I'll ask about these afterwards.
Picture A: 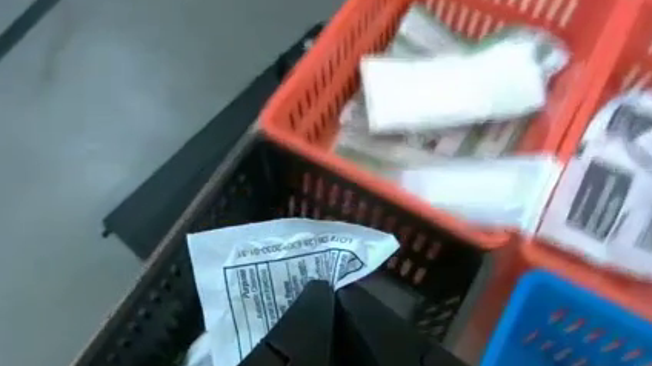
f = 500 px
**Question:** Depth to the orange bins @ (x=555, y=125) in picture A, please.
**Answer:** 0.212 metres or so.

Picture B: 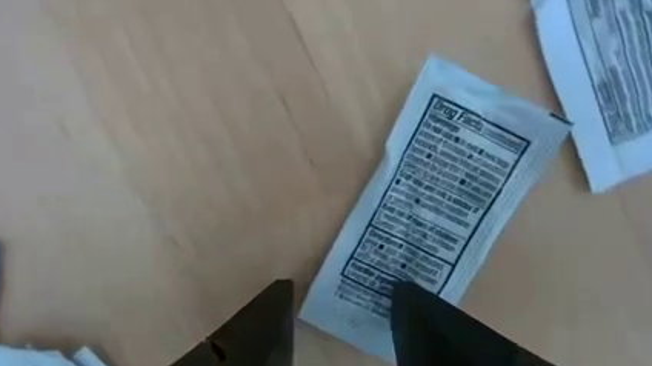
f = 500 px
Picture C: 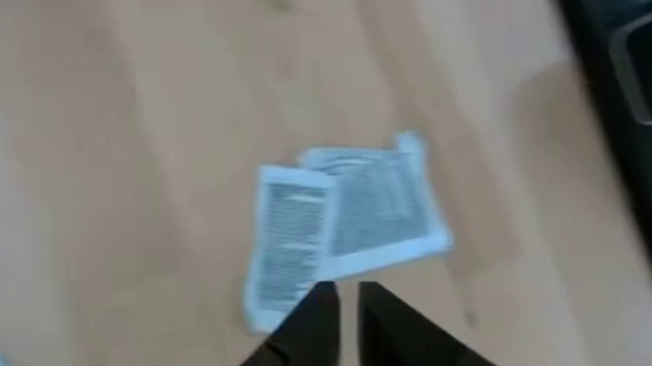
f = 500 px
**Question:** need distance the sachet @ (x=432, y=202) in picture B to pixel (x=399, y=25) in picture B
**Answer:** The distance is about 0.036 metres.

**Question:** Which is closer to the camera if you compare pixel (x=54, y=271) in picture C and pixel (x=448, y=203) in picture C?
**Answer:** Pixel (x=54, y=271) in picture C is closer to the camera.

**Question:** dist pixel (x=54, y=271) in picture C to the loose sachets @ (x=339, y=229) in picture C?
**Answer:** It comes to 0.101 metres.

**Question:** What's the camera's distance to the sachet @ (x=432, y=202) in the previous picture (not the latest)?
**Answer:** Close to 0.105 metres.

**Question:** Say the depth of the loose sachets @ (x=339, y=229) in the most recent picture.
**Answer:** It's about 0.188 metres away.

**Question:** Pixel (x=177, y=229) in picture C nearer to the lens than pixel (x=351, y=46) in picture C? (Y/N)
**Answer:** Y.

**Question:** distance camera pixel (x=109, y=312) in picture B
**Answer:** About 0.101 metres.

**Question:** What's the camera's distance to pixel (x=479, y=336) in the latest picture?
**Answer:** Its depth is about 0.196 metres.

